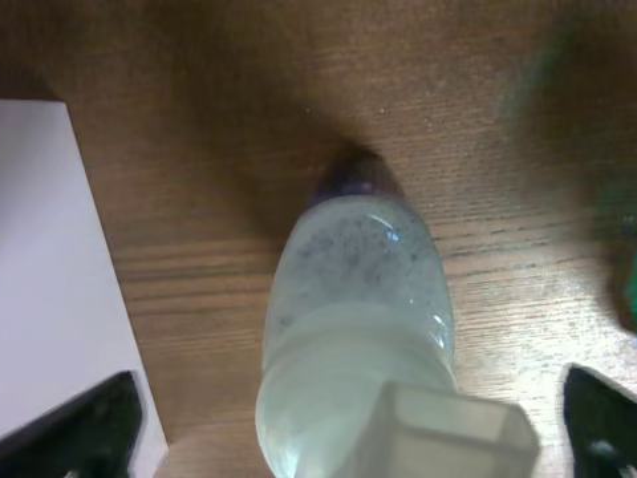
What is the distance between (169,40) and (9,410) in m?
0.151

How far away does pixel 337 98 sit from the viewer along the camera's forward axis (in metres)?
0.183

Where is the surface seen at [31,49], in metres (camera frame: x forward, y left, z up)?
(0.189, 0.123, 0.081)

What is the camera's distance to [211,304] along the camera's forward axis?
0.715 ft

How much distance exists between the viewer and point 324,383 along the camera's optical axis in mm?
89

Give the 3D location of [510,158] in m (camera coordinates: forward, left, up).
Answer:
(0.184, -0.084, 0.035)

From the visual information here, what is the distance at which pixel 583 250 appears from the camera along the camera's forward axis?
0.194m

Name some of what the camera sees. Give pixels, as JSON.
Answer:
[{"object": "bottle", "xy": [360, 292]}]

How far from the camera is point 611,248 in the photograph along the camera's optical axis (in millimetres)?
192

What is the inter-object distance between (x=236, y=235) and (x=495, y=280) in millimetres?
125

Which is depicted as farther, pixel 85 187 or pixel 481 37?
pixel 85 187

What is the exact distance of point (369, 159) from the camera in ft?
0.623

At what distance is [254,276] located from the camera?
211 millimetres

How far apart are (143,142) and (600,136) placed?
200 mm

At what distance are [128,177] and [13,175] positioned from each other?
4.8cm

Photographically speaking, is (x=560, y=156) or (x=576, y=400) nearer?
(x=576, y=400)

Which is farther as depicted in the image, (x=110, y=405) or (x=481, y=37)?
(x=481, y=37)

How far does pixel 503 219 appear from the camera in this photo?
0.193 meters
